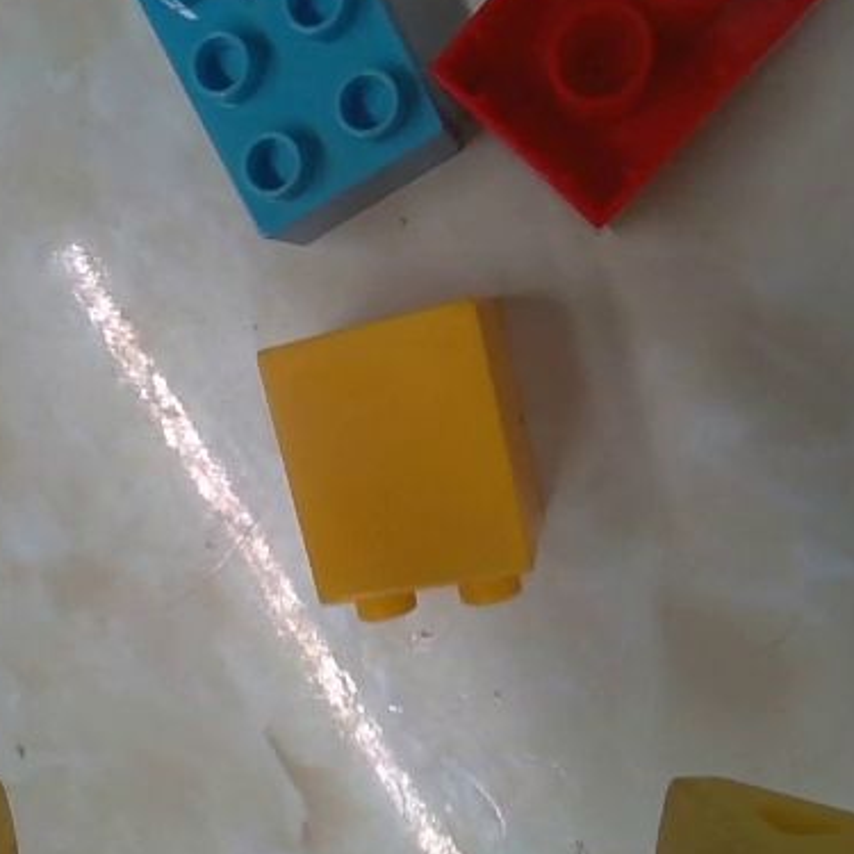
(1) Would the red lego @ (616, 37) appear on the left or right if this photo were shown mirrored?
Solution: Left
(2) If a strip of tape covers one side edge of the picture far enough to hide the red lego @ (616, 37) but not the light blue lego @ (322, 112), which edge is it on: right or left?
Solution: Right
